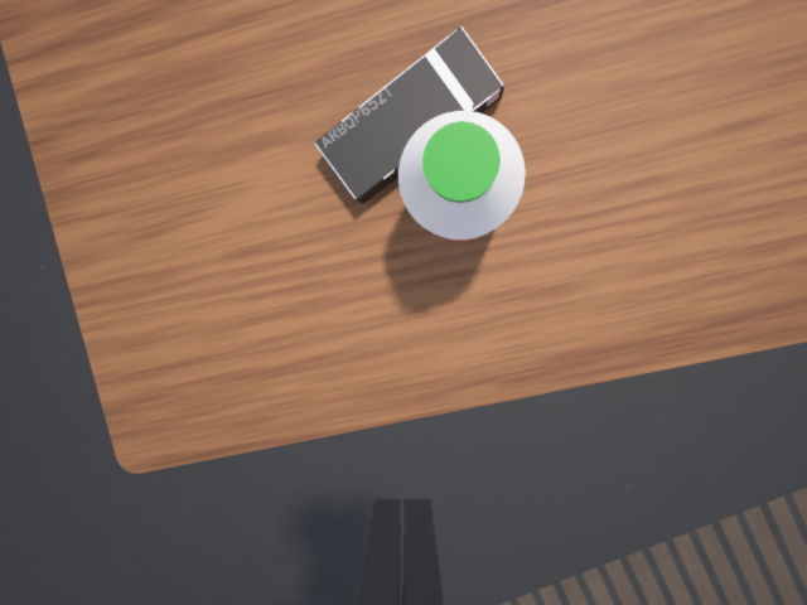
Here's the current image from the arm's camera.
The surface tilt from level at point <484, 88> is 1°.
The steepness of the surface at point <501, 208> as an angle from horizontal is 62°.
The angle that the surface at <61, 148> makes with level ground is 0°.
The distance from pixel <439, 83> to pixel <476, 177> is 5.7 in.
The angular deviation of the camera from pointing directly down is 8°.
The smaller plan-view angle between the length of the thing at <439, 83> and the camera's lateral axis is 36°.
